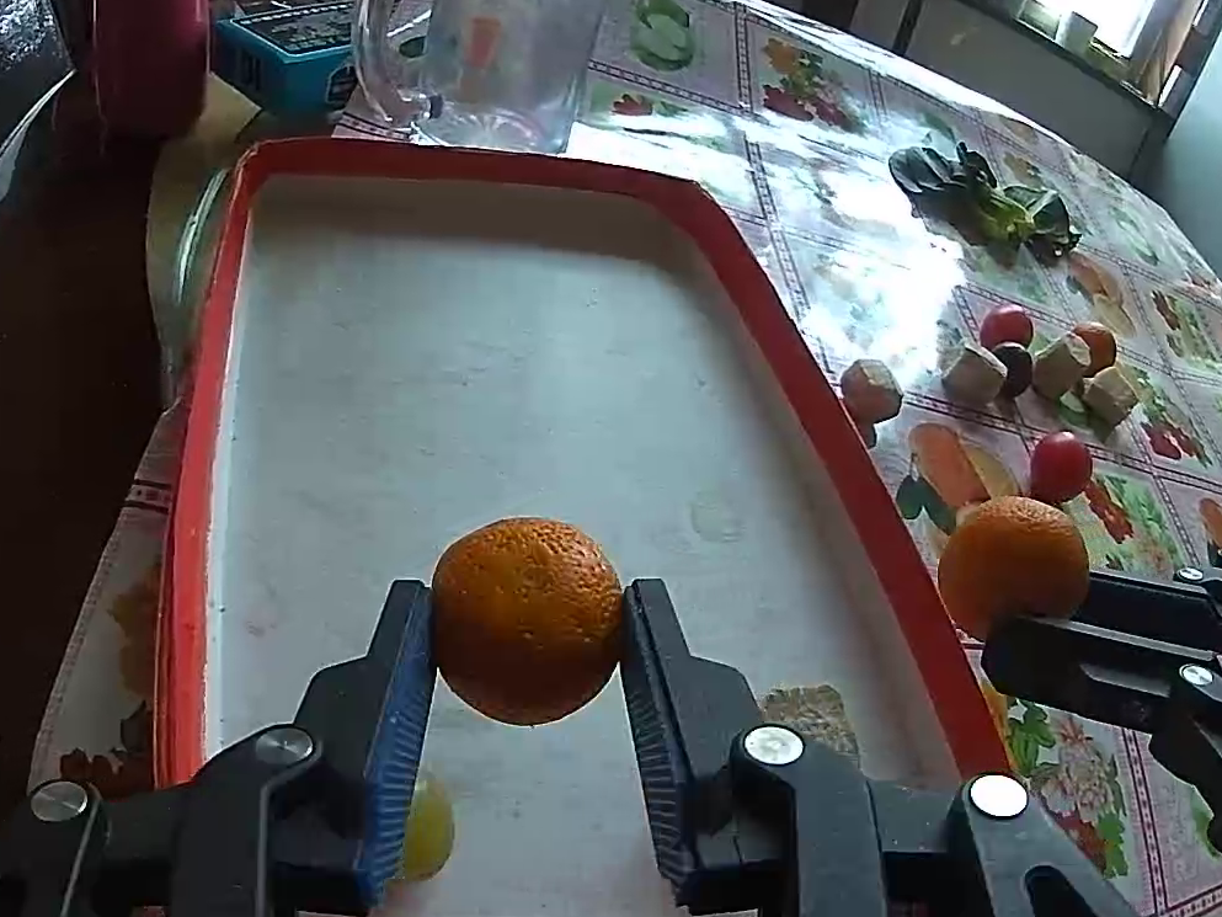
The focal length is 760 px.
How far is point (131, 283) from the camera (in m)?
0.302
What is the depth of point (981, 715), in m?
0.172
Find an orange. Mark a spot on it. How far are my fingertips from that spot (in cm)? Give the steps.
Where the fingertips would meet: at (524, 605), depth ~ 13.1 cm
Orange: at (524, 596), depth ~ 11.4 cm
Forward = object depth - fingertip depth = 11.4 - 13.1 = -1.7 cm
Right of the fingertips ~ 0.0 cm
Down from the fingertips ~ -0.6 cm
Straight-line distance = sqrt(forward**2 + right**2 + down**2) = sqrt((-1.7)**2 + 0.0**2 + (-0.6)**2) = 1.8 cm
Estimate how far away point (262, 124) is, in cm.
36.7
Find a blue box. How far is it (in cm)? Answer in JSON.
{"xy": [286, 57], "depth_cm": 34.4}
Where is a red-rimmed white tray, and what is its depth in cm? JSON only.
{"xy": [442, 340], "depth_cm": 26.8}
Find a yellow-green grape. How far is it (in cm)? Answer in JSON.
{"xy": [428, 828], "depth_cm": 13.8}
